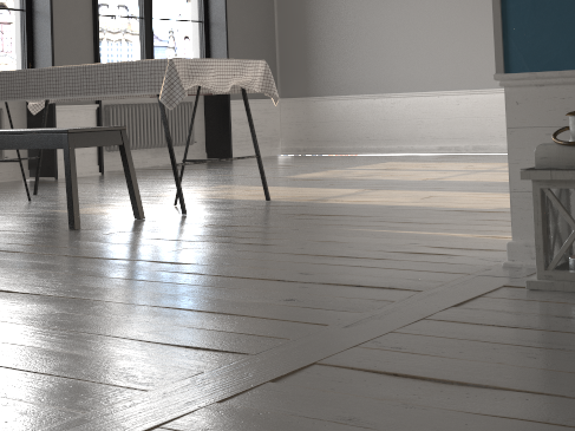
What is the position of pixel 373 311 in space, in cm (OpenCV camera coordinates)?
(22, 24, 269)

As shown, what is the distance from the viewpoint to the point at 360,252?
3.73 metres

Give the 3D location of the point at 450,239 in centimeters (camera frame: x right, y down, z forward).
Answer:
(61, 9, 399)

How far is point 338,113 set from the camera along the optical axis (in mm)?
10657

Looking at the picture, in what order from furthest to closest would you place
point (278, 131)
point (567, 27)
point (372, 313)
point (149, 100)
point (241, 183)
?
point (278, 131), point (149, 100), point (241, 183), point (567, 27), point (372, 313)

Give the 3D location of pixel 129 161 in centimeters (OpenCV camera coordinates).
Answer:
(-77, -26, 510)

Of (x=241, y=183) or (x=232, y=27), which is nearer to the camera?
(x=241, y=183)

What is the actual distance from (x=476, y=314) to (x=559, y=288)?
0.37 m

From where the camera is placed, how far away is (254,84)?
575 centimetres

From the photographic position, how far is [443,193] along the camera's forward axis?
5892mm

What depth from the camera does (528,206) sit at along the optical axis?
3.24m

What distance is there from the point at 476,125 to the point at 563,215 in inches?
279

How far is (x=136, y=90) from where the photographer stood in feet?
17.4

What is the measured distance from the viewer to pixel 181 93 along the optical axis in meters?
5.13

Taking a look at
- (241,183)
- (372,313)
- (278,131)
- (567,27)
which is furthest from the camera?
(278,131)

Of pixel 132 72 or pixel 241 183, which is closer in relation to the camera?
pixel 132 72

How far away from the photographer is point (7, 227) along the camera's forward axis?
5.02m

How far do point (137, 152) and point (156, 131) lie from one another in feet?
0.87

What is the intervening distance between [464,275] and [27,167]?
242 inches

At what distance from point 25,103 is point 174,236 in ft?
15.3

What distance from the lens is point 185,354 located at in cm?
232

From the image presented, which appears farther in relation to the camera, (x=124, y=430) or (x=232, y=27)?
(x=232, y=27)

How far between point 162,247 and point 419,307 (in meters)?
1.60
